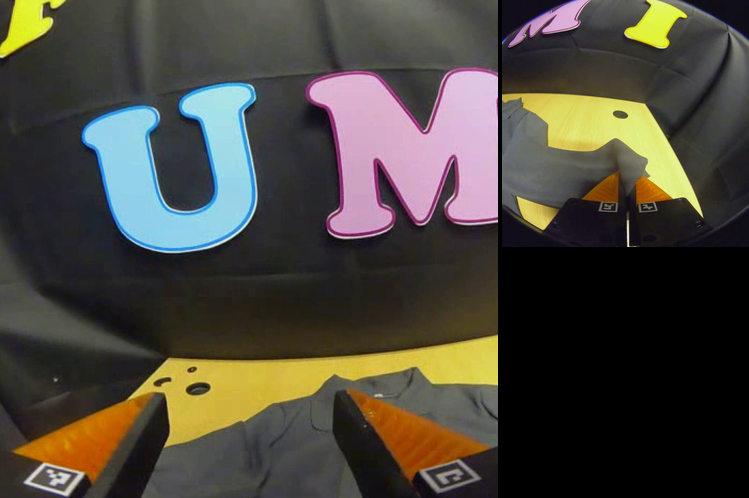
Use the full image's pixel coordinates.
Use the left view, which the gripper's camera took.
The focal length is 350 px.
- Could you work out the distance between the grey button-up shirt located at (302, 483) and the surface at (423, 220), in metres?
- Roughly 0.488 m in a straight line.
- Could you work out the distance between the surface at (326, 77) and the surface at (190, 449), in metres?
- Roughly 0.698 m in a straight line.
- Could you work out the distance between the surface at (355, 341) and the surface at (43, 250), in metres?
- Roughly 0.723 m in a straight line.
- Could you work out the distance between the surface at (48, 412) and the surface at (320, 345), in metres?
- Roughly 0.717 m in a straight line.
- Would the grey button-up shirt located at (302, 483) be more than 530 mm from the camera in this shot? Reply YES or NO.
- NO
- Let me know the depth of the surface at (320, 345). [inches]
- Approximately 26.8 in.
